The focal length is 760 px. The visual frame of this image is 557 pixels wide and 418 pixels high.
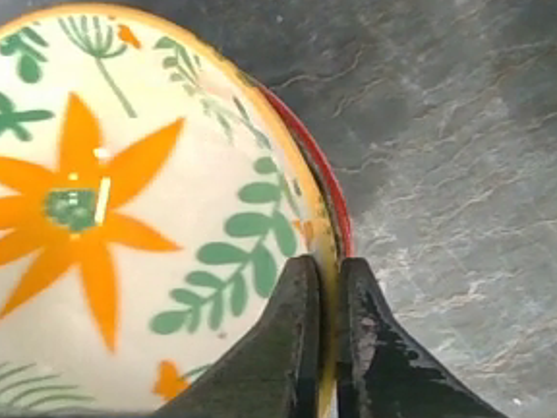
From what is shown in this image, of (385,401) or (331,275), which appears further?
(331,275)

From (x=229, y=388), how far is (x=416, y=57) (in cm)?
16.4

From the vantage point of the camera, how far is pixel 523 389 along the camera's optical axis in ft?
0.877

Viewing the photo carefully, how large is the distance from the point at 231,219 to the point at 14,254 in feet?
0.187

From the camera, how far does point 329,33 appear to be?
23.2 centimetres

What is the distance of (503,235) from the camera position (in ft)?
0.806

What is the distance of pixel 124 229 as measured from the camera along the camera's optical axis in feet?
0.661

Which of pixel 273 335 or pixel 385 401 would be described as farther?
pixel 273 335

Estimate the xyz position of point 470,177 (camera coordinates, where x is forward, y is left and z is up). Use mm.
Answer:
(240, -62, 10)

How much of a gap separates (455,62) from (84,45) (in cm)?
11.0

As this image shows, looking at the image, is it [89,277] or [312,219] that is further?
[89,277]

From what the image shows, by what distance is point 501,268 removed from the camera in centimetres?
25.1

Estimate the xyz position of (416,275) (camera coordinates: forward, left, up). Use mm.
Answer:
(259, -48, -23)

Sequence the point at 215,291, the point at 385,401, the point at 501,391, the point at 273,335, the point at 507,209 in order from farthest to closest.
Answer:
the point at 501,391 > the point at 507,209 > the point at 215,291 > the point at 273,335 > the point at 385,401

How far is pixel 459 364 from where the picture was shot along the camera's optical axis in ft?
0.882

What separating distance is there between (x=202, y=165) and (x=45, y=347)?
0.200ft

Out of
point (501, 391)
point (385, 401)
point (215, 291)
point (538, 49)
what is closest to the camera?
point (385, 401)

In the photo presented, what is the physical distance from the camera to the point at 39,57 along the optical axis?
0.601 feet

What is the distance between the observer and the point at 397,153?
0.798 ft

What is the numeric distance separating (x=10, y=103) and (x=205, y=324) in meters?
0.072

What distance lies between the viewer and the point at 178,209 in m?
0.197

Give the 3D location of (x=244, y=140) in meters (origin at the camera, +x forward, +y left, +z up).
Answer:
(0.185, 0.008, 0.017)

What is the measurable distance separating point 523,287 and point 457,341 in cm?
3.1
